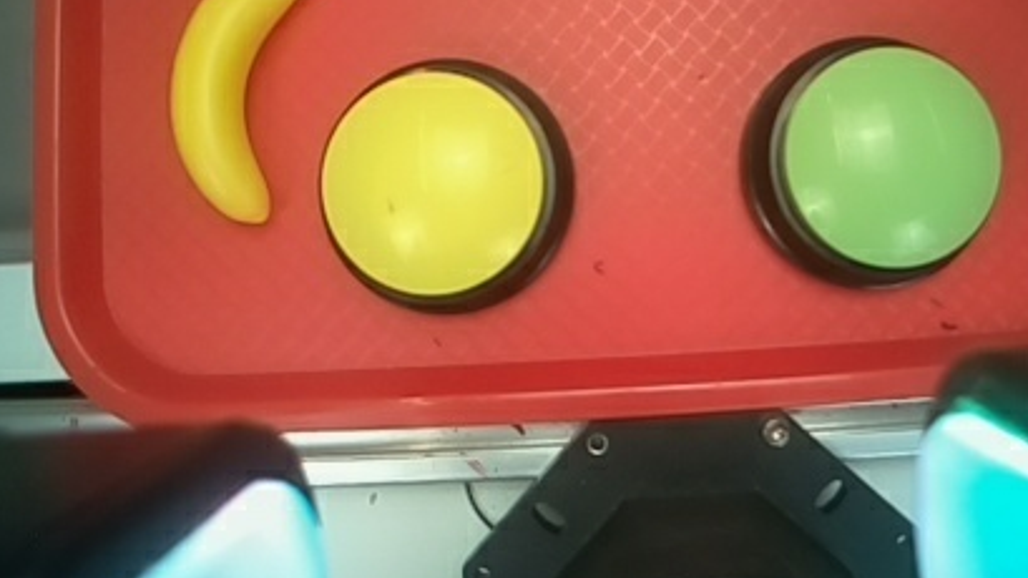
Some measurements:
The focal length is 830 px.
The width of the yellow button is 7 centimetres.
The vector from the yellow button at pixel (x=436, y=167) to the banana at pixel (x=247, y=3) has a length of 9 centimetres.
